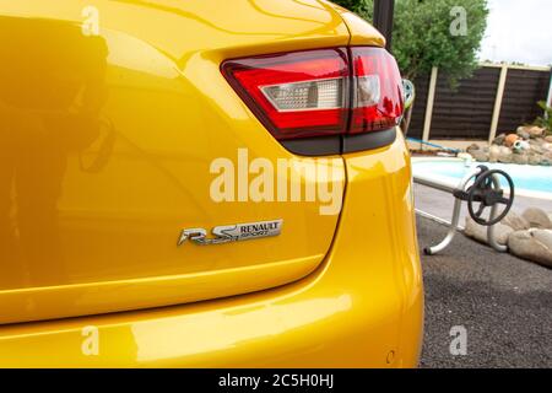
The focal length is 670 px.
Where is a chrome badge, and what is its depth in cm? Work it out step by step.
Position in the image: (232, 232)
Endpoints: (178, 240), (281, 227)
Apparent size = sqrt((281 - 178)^2 + (240 - 227)^2) = 104 px
Physical size ≈ 18.3 cm
Distance = focal length * physical size / apparent size = 670 * 18.3 / 104 = 117.9 cm
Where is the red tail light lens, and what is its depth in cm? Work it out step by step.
Position in the image: (320, 91)
Endpoints: (232, 86), (401, 93)
Apparent size = sqrt((401 - 232)^2 + (93 - 86)^2) = 169 px
Physical size ≈ 30.9 cm
Distance = focal length * physical size / apparent size = 670 * 30.9 / 169 = 122.5 cm
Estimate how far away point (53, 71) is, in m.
1.059
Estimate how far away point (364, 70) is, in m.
1.274
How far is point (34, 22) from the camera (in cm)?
105.1
